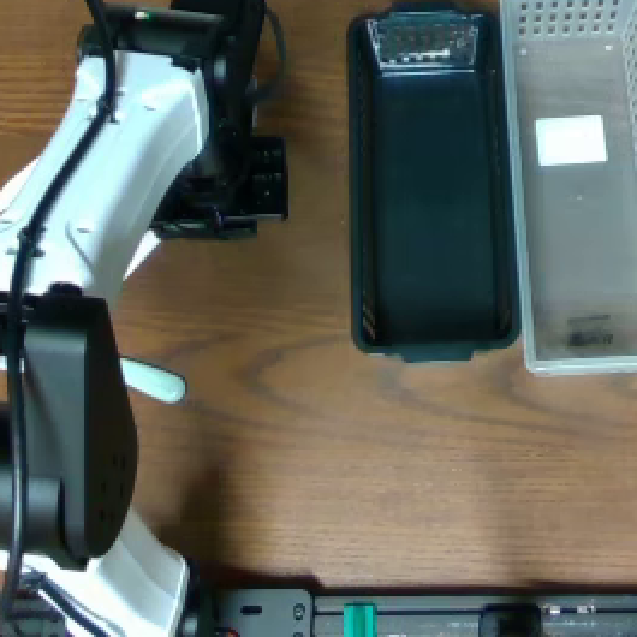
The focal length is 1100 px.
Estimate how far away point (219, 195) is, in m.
0.740
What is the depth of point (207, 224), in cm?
76.7
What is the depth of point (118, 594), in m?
0.591
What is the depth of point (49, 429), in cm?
45.0
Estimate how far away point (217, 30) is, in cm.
61.8
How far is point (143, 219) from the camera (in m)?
0.552
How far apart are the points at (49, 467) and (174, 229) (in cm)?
32.8
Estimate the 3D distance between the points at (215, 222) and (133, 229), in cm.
22.7
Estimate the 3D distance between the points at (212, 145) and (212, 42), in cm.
8.9
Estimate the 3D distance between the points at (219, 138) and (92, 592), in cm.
27.0
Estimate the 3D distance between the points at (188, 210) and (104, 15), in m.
0.187
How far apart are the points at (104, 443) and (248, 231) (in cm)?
32.1
